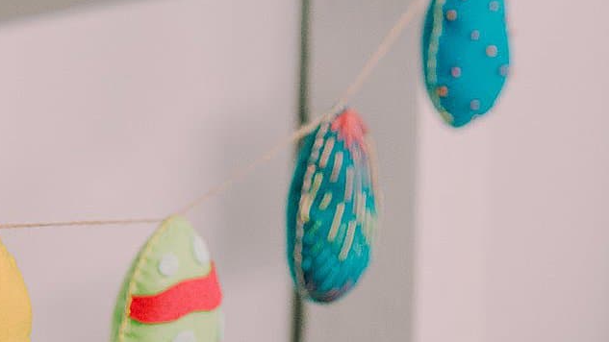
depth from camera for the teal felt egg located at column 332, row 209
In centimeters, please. 99 cm
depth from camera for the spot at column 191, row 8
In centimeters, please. 115 cm
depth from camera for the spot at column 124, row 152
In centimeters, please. 113 cm
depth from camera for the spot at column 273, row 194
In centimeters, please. 123 cm
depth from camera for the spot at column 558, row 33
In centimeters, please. 140 cm
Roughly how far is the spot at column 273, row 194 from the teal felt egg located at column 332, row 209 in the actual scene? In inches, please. 9 in
